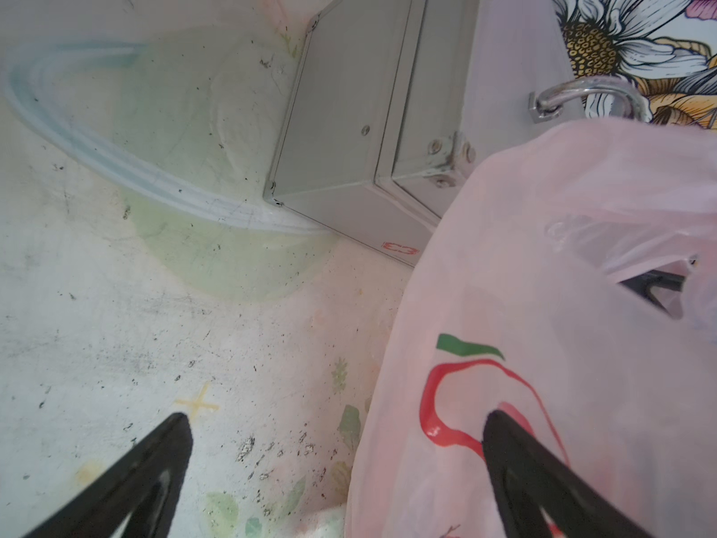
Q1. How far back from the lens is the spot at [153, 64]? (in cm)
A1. 17.3 centimetres.

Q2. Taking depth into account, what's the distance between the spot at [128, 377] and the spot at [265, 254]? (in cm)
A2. 11.4 centimetres.

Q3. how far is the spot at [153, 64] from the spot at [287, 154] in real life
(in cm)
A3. 9.3 centimetres.

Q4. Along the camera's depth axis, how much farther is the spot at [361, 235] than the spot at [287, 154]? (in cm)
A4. 4.7 centimetres.

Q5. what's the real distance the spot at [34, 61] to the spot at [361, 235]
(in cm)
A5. 22.0 centimetres.

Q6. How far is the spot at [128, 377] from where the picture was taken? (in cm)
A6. 17.7 centimetres.

